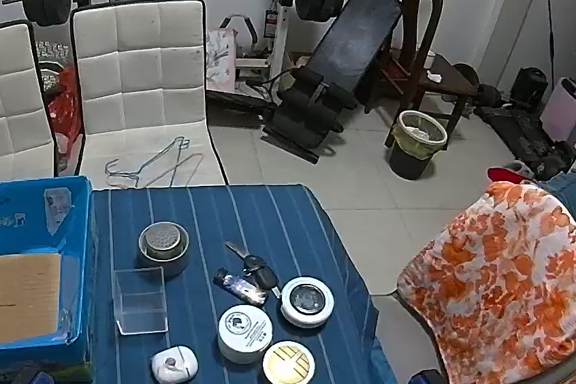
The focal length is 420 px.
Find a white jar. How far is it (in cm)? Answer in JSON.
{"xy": [246, 332], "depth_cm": 51.8}
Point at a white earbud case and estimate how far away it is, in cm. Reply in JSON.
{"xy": [174, 365], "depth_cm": 50.2}
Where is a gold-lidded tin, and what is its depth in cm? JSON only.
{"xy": [289, 365], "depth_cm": 50.5}
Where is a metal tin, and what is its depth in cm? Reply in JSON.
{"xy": [164, 249], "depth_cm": 56.8}
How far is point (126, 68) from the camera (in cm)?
115.9
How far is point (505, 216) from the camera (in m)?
0.688
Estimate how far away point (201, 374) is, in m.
0.515
